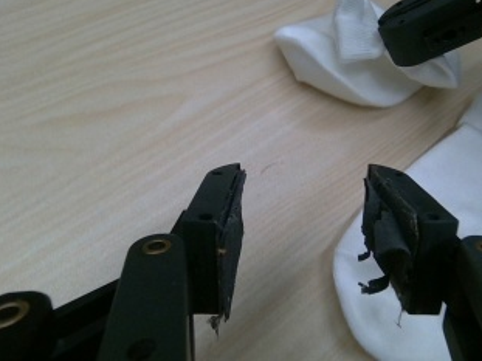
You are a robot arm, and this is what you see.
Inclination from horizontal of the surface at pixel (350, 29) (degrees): 27
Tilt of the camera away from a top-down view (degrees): 31
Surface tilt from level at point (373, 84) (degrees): 36
